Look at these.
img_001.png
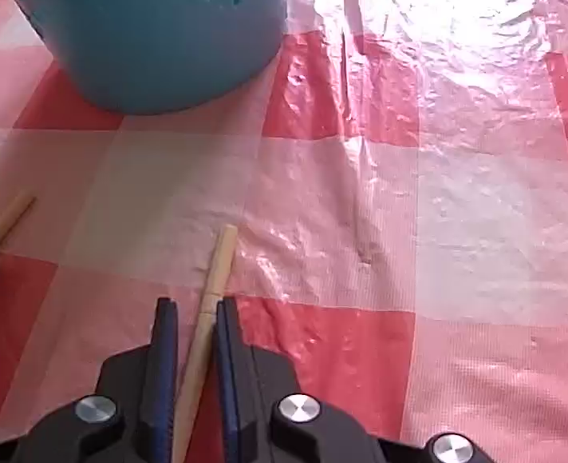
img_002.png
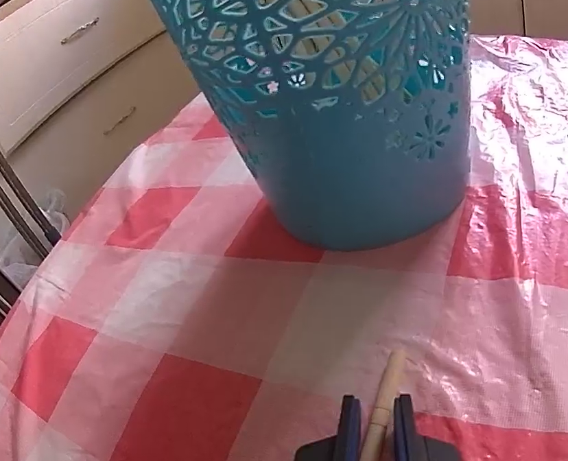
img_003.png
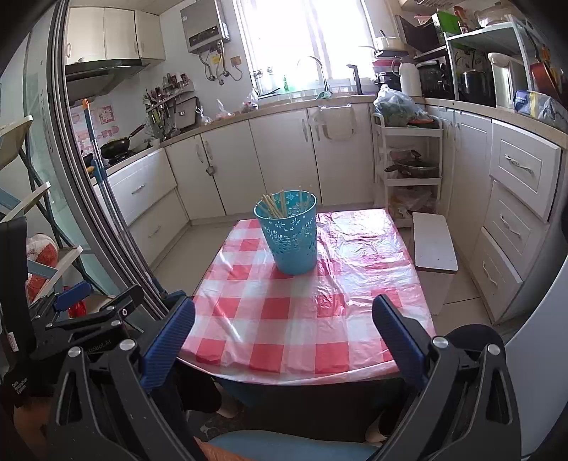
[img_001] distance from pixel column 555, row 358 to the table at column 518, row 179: 5.7 cm.
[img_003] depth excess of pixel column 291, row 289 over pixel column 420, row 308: 12.8 cm.
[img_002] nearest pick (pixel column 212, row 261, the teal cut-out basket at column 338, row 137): The teal cut-out basket at column 338, row 137.
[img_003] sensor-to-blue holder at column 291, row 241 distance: 43.2 cm.
